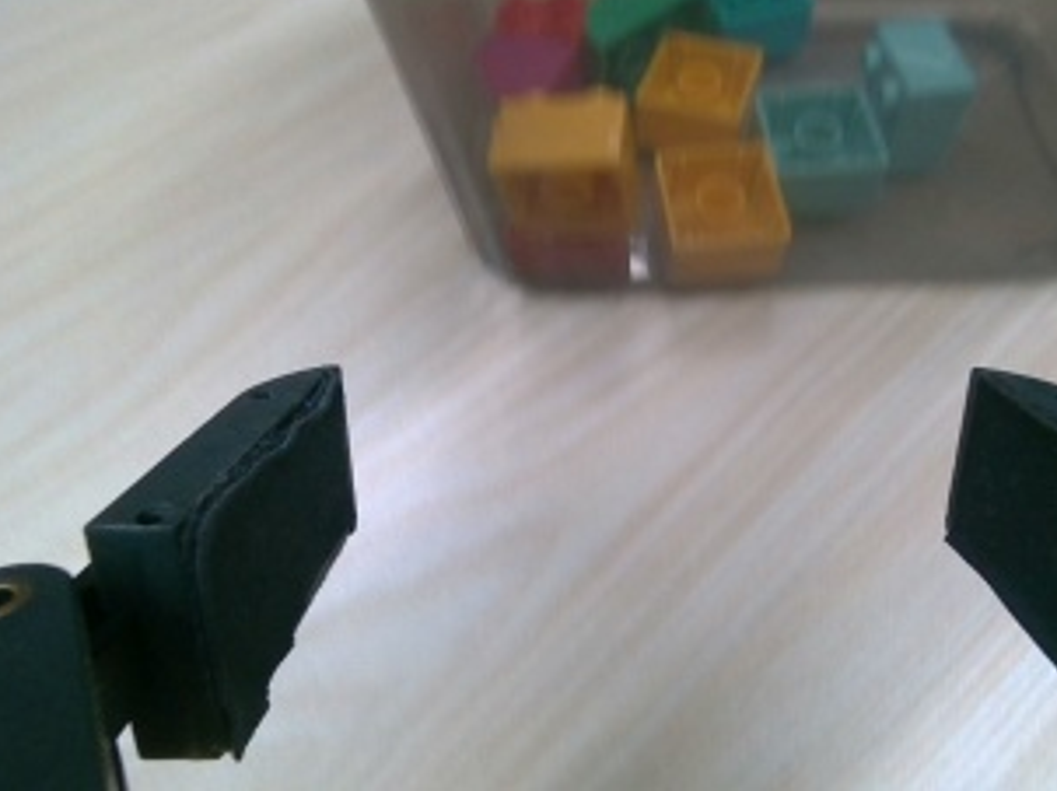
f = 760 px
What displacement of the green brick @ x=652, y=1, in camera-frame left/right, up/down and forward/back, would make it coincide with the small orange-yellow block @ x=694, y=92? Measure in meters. right: 0.01, down: 0.01, forward: 0.02
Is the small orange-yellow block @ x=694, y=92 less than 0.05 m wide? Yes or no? yes
